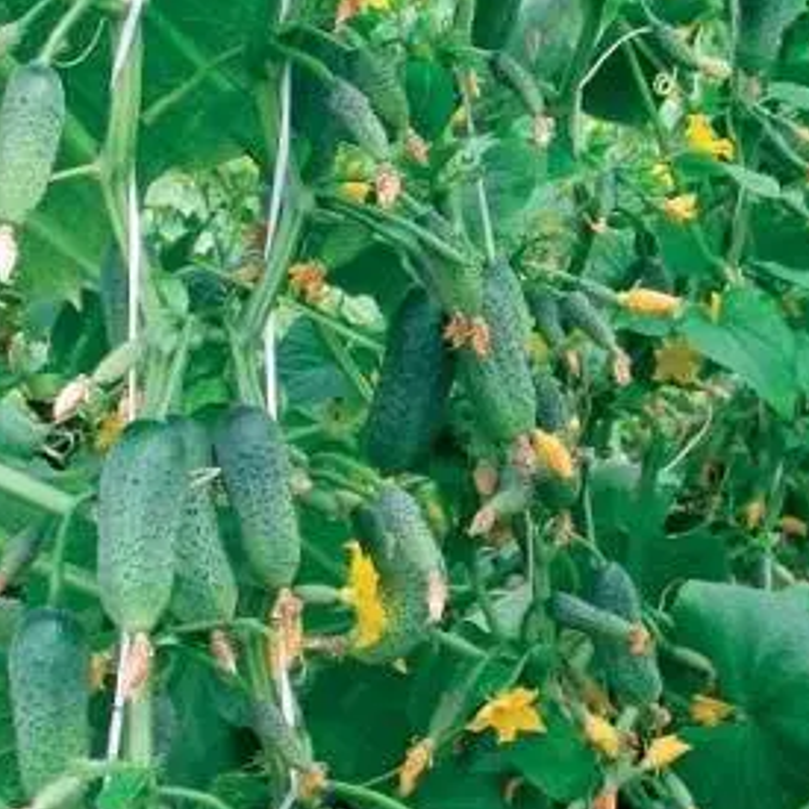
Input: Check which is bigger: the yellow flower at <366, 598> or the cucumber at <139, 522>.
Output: the cucumber
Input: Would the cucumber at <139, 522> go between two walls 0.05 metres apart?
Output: yes
